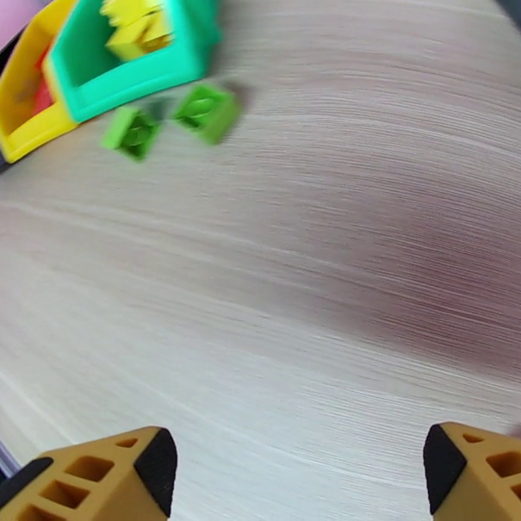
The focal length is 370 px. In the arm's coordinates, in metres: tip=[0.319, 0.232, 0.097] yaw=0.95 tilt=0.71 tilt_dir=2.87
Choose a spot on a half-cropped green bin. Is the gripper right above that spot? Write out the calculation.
Half-cropped green bin: at (145, 78)
Going straight down, the gripper lands at: (349, 395)
Offset right in the picture ~ -0.120 m
Offset up in the picture ~ 0.195 m
Picture right, in the arm's axes = (cos(yaw), sin(yaw)) = (cos(0.95), sin(0.95)) = (0.582, 0.813)
Picture up, in the arm's axes = (-sin(yaw), cos(yaw)) = (-0.813, 0.582)
Move = offset right * picture right + offset up * picture up = -0.120 * (0.582, 0.813) + 0.195 * (-0.813, 0.582) = (-0.228, 0.016) m
Goal = tip + move = (0.319, 0.232) + (-0.228, 0.016) = (0.091, 0.248) m
Length of the move = sqrt((-0.228)**2 + 0.016**2) = 0.229 m
Lined up (within 0.02 m)? 0.229 >= 0.02, so no
